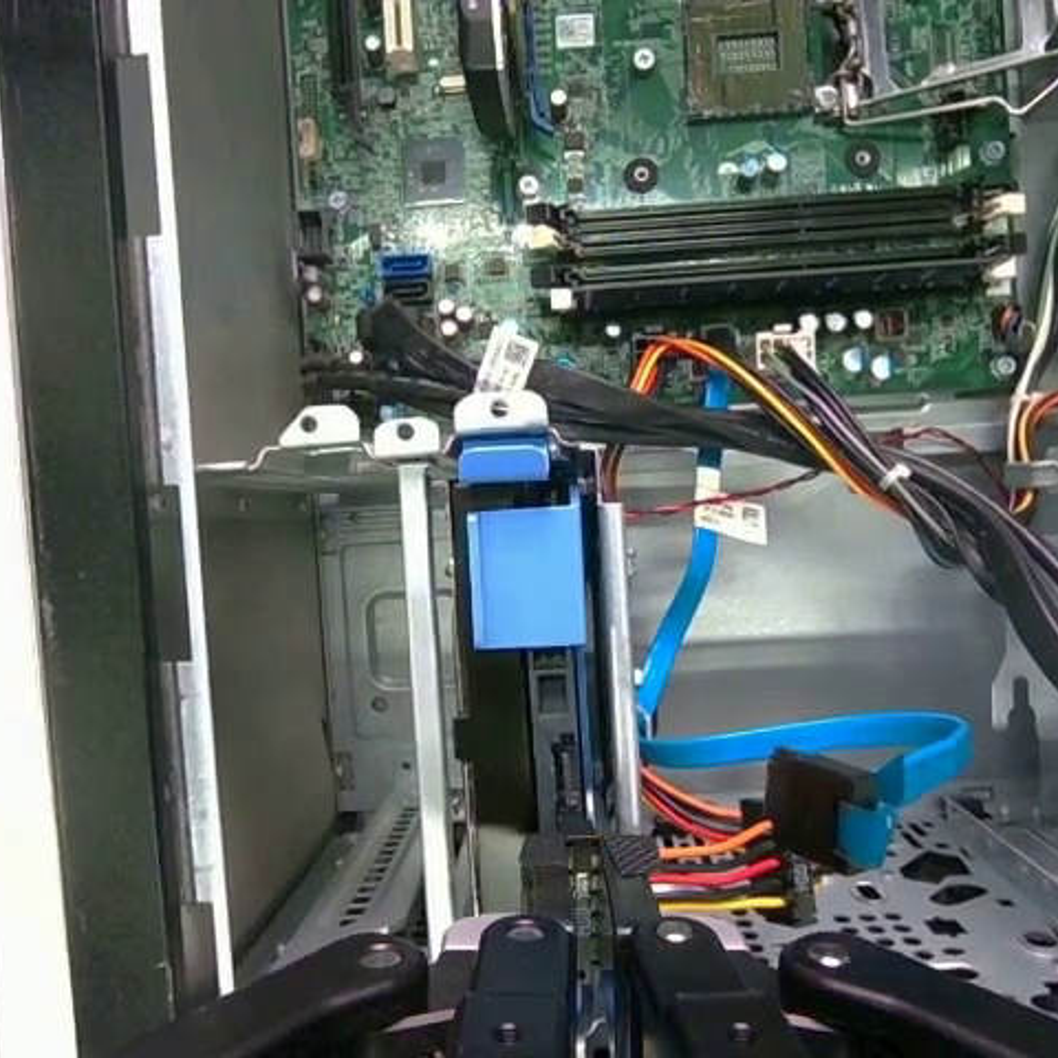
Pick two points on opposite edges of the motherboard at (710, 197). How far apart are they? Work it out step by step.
Physical size ≈ 23.7 cm
Edge pixels: (300, 197), (1017, 197)
Apparent size = 1017 - 300 = 717 px
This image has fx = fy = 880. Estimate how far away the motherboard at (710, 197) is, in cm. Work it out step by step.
Distance from the camera = focal length · physical size / apparent size = 880 · 23.7 / 717 = 29.1 cm
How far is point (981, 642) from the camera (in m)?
0.32
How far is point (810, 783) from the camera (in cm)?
12.4
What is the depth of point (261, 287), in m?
0.26
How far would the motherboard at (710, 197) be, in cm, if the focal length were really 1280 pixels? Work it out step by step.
Distance from the camera = focal length · physical size / apparent size = 1280 · 23.7 / 717 = 42.3 cm
